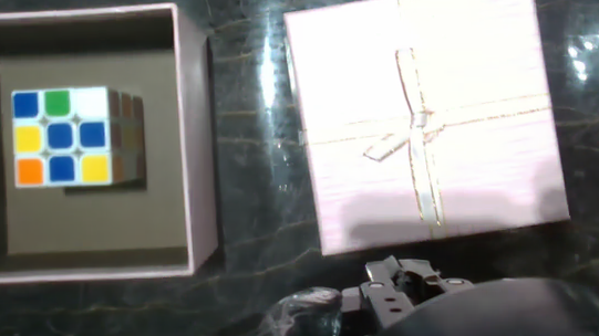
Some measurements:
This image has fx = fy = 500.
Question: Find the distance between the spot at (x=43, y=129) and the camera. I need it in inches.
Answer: 11.4 in.

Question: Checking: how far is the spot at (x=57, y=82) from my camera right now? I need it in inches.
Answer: 13.6 in.

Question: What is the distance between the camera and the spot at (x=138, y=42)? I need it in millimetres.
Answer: 337 mm.

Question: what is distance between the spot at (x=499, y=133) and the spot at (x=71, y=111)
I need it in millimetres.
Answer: 251 mm.

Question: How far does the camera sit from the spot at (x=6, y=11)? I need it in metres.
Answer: 0.346 m.

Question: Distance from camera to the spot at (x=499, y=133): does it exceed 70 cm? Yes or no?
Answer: No.

